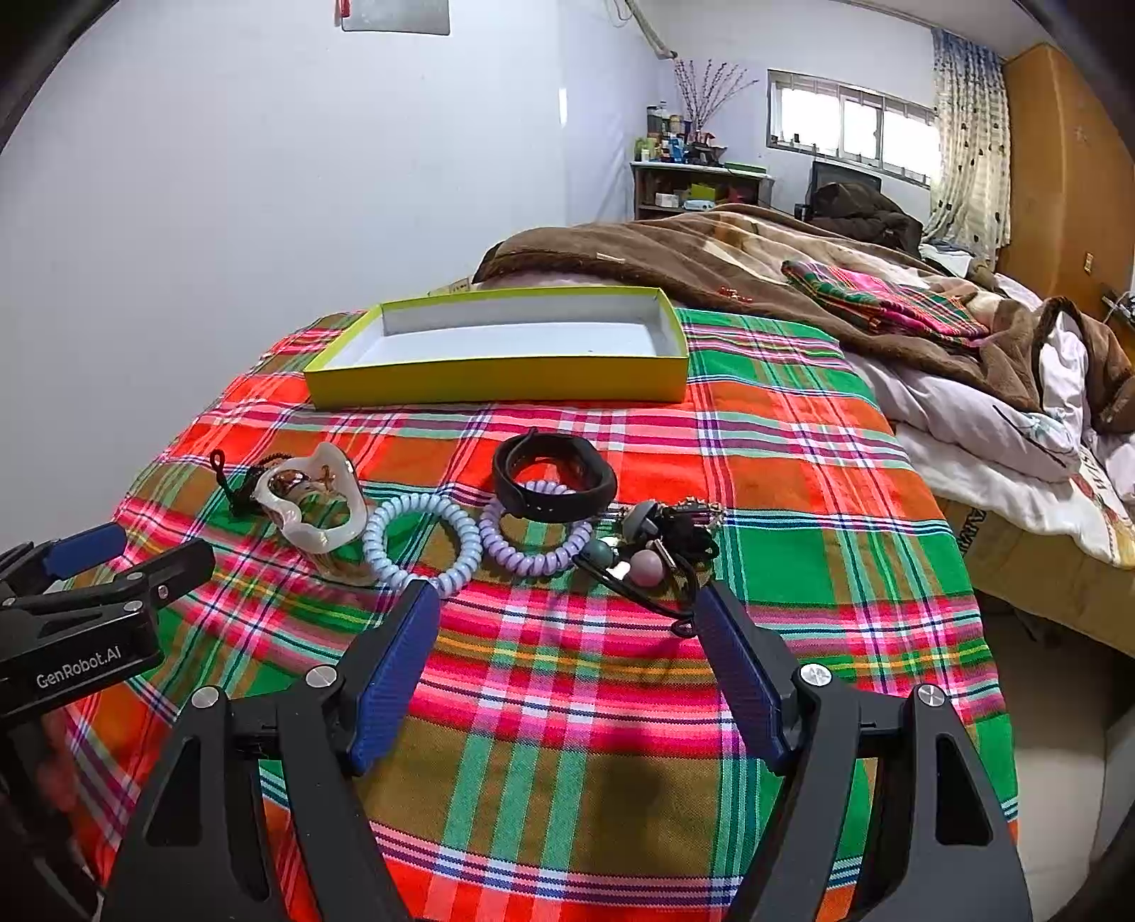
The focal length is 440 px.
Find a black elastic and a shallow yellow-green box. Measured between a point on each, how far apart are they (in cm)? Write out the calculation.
Black elastic: pixel (573, 452), depth ≈ 22.2 cm
Shallow yellow-green box: pixel (581, 340), depth ≈ 35.3 cm
Difference across the image ≈ 10.2 cm
Depth difference = 35.3 - 22.2 = 13.1 cm
Distance = √(difference across the image² + depth difference²) = √(10.2² + 13.1²) = 16.6 cm
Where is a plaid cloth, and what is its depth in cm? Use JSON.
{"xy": [569, 769], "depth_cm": 11.7}
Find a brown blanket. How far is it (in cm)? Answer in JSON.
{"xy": [715, 260], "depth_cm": 63.3}
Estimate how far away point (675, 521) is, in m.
0.177
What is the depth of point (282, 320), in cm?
83.6
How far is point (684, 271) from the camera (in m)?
0.574
